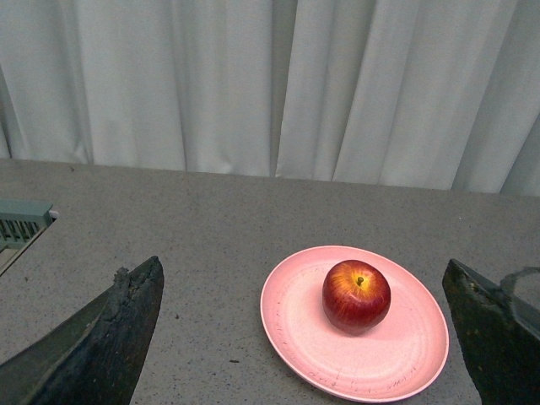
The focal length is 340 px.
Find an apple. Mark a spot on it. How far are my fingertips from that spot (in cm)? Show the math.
Where the fingertips would meet: pixel (303, 268), depth ≈ 10.2 cm
Apple: pixel (357, 297), depth ≈ 37.4 cm
Forward = object depth − fingertip depth = 37.4 − 10.2 = 27.2 cm
Right of the fingertips ≈ 8.7 cm
Down from the fingertips ≈ 8.1 cm
Distance = √(forward² + right² + down²) = √(27.2² + 8.7² + 8.1²) = 29.7 cm
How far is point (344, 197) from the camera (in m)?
0.691
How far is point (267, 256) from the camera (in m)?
0.525
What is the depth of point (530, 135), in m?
0.690
